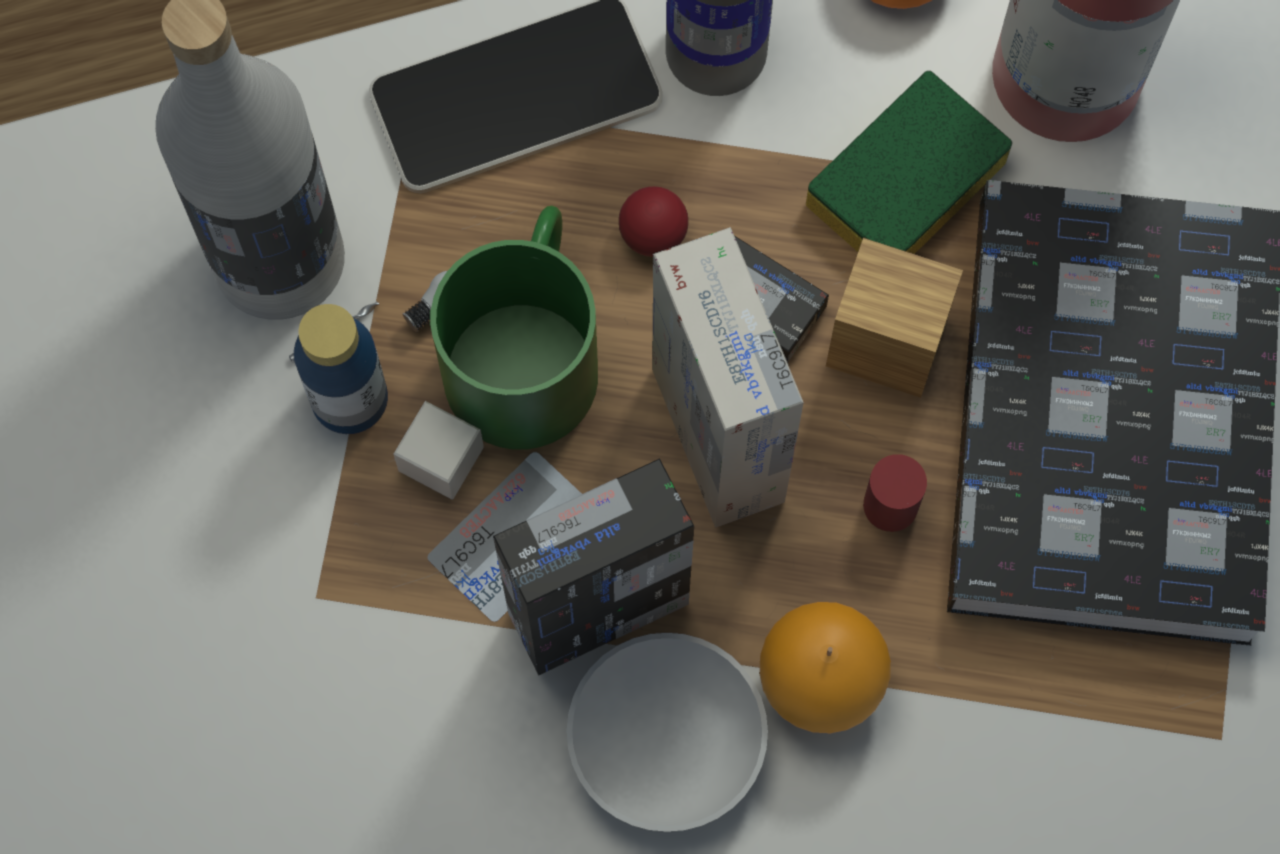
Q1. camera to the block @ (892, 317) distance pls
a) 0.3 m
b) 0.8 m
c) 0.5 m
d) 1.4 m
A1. d

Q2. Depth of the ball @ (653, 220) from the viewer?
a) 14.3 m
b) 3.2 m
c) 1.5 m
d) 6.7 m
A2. c

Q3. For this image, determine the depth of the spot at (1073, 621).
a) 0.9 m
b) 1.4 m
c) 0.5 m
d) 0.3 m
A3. b

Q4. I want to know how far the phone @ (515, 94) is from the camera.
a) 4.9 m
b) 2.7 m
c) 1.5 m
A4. c

